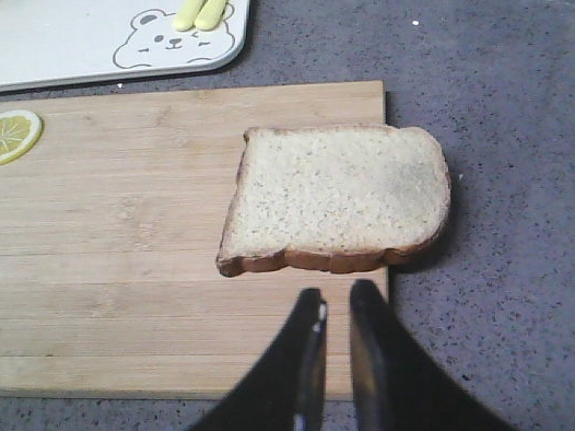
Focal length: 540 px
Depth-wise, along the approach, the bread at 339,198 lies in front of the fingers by 211 mm.
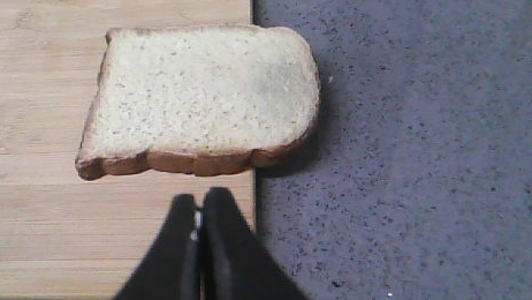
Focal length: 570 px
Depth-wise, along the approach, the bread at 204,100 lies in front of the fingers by 213 mm.
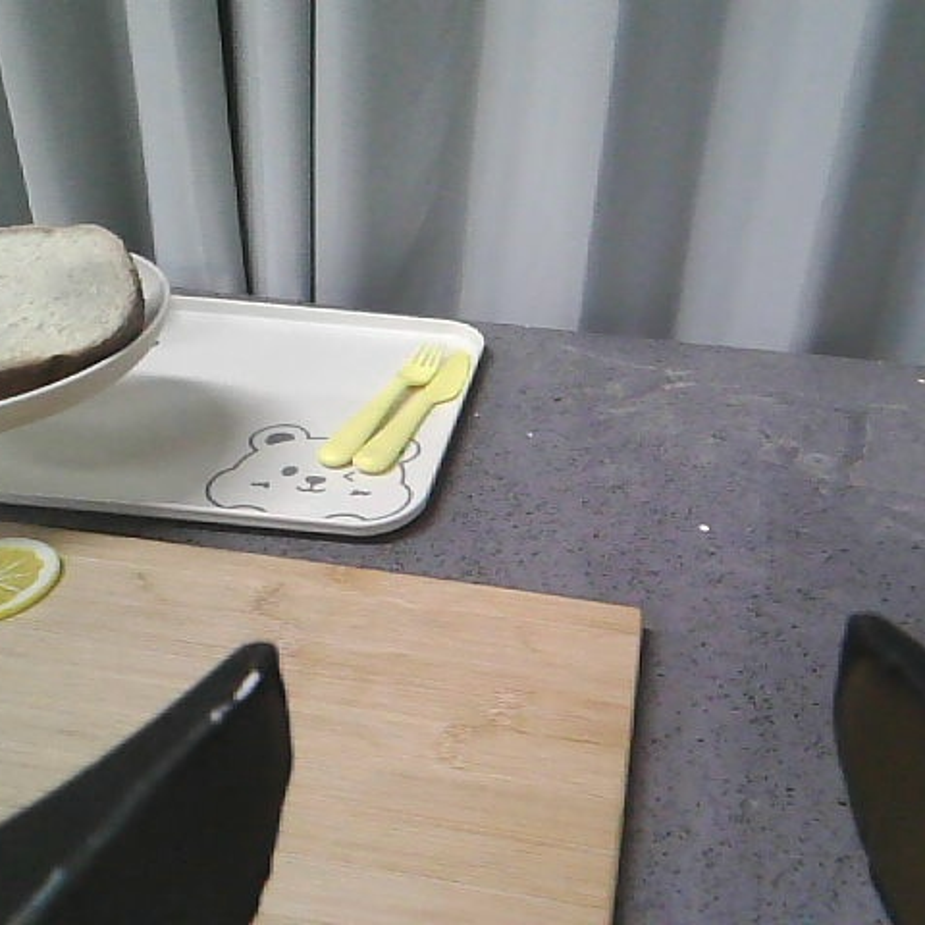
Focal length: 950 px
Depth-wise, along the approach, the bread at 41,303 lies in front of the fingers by 355 mm.
